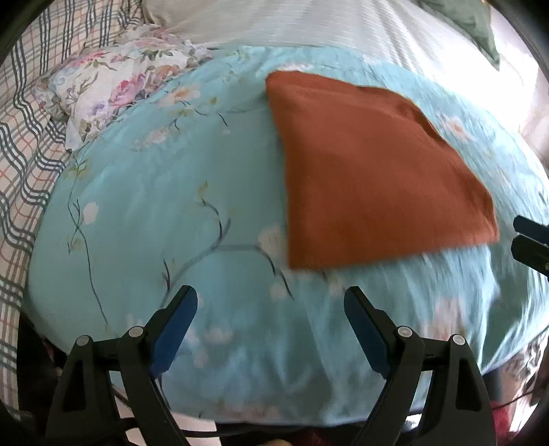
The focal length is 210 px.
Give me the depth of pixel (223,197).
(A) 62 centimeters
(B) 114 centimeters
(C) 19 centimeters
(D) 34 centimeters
C
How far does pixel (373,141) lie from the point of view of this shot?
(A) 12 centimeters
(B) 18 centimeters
B
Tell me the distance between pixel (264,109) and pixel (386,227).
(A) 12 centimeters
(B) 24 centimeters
B
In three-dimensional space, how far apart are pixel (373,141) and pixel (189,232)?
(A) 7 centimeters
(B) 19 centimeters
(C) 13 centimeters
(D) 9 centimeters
B
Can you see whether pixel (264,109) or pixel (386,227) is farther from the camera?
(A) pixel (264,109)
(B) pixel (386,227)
A
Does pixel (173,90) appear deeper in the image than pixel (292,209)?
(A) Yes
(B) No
A
